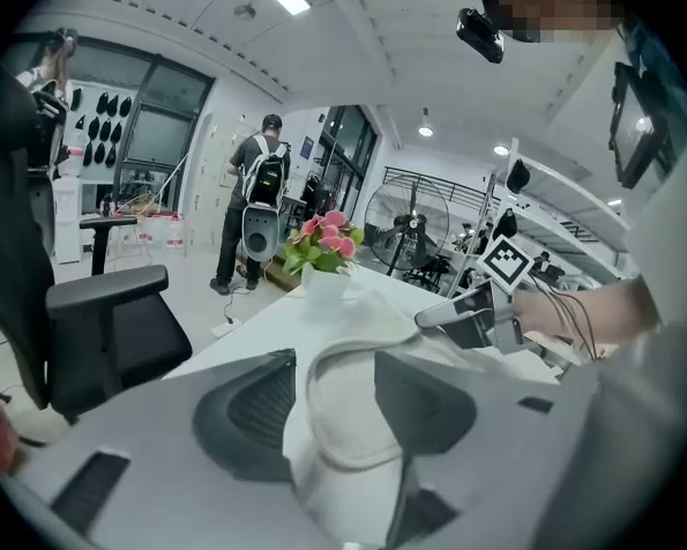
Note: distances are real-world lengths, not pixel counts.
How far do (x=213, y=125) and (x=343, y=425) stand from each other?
2659mm

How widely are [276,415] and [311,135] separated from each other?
429.5 cm

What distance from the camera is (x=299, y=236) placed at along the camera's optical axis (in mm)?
238

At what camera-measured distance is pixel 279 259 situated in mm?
2259

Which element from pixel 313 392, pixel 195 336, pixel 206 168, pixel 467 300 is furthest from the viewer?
pixel 206 168

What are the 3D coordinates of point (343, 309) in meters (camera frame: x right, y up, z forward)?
(0.000, -0.063, 0.318)

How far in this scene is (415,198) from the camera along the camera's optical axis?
127.3 centimetres

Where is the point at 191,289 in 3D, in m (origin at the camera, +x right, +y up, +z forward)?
(-1.401, -0.144, 1.285)

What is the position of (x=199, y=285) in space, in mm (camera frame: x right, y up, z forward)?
(-1384, -115, 1376)

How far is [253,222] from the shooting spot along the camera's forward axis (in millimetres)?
1294

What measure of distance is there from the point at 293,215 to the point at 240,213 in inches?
96.19

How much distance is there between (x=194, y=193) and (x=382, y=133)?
677.7 cm

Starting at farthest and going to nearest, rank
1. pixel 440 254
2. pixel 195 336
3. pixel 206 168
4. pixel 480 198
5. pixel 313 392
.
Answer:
pixel 480 198 > pixel 440 254 > pixel 206 168 > pixel 195 336 > pixel 313 392

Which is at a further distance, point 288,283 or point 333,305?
point 288,283

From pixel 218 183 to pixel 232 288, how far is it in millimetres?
1389

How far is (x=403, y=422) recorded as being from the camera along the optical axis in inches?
2.55

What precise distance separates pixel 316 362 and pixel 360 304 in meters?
0.196

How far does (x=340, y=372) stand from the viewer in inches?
6.92

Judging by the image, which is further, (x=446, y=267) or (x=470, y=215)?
(x=470, y=215)

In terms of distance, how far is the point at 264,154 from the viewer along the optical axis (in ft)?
3.757

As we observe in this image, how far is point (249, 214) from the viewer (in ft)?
4.157

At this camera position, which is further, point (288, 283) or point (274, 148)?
point (288, 283)

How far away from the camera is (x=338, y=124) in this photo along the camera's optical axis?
3.981m
